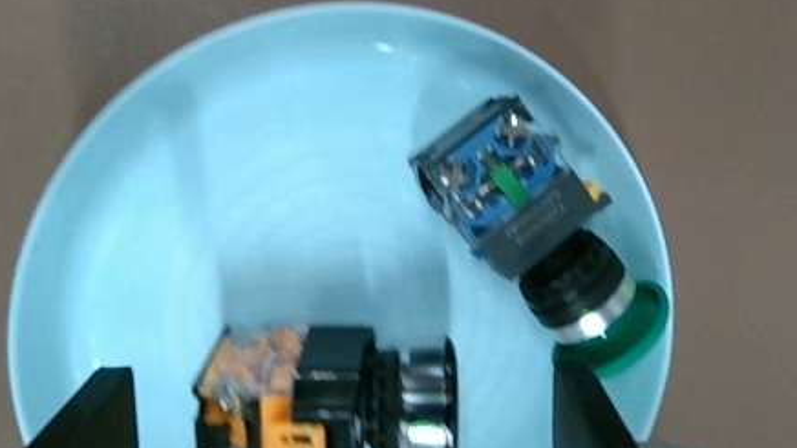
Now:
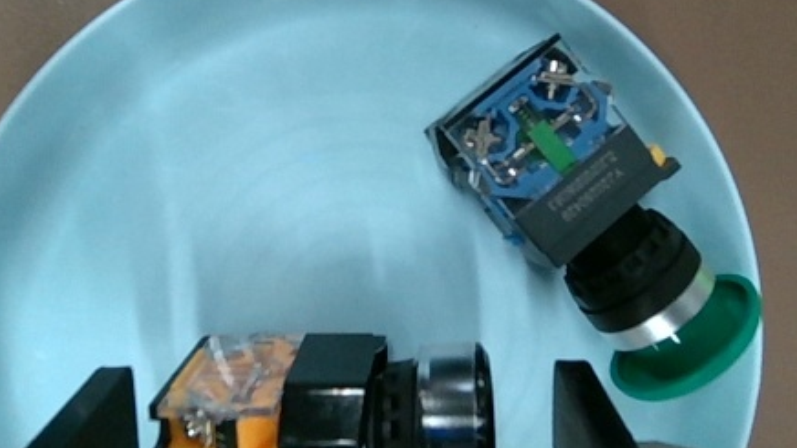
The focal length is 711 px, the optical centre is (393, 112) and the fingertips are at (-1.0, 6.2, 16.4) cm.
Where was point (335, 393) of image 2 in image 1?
[336, 376]
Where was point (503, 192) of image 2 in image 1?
[471, 223]
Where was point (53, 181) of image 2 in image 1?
[106, 202]
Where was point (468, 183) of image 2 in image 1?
[443, 212]
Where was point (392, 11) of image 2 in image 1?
[382, 63]
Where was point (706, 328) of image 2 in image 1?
[628, 326]
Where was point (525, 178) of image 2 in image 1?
[488, 210]
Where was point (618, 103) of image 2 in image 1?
[564, 150]
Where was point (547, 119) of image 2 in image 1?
[507, 164]
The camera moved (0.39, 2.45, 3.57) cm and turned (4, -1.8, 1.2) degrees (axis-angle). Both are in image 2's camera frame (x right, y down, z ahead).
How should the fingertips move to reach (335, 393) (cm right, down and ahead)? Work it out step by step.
Same point in image 1: (336, 376)
Lens distortion: small
Corrected for the turn = (336, 376) rotated by (-4, 1.8, -1.2) degrees = (363, 434)
Parallax in y = 434 - 393 = 41 px
Pixels from centre = 434 - 112 = 322 px
Depth = (focal length * move down - pixels from centre * move ahead) / parallax = (711 * 2.45 - 322 * 3.57) / 41 = (1741.95 - 1149.54) / 41 = 592.41 / 41 = 14.4 cm
Right of the camera = (x - centre x) * depth / focal length = (335 - 393) * 14.4 / 711 = -1.2 cm
Down from the camera = (y - centre y) * depth / focal length = (393 - 112) * 14.4 / 711 = 5.7 cm
Offset = (right, down, depth) - fingertips = (-1.2, 5.7, 14.4) - (-1.0, 6.2, 16.4) = (-0.2, -0.5, -2.0) cm
If I closed now, would that point be between the fingertips? yes
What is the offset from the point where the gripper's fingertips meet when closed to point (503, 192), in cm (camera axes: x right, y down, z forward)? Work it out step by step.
Same point in image 1: (471, 223)
Lens distortion: small
Corrected for the turn = (471, 223) rotated by (-4, 1.8, -1.2) degrees = (498, 273)
Parallax in y = 273 - 192 = 81 px
Pixels from centre = 273 - 112 = 161 px
Depth = (focal length * move down - pixels from centre * move ahead) / parallax = (711 * 2.45 - 161 * 3.57) / 81 = (1741.95 - 574.77) / 81 = 1167.18 / 81 = 14.4 cm
Right of the camera = (x - centre x) * depth / focal length = (503 - 393) * 14.4 / 711 = 2.2 cm
Down from the camera = (y - centre y) * depth / focal length = (192 - 112) * 14.4 / 711 = 1.6 cm
Offset = (right, down, depth) - fingertips = (2.2, 1.6, 14.4) - (-1.0, 6.2, 16.4) = (3.2, -4.6, -2.0) cm
If I closed now, would that point be between the fingertips? no
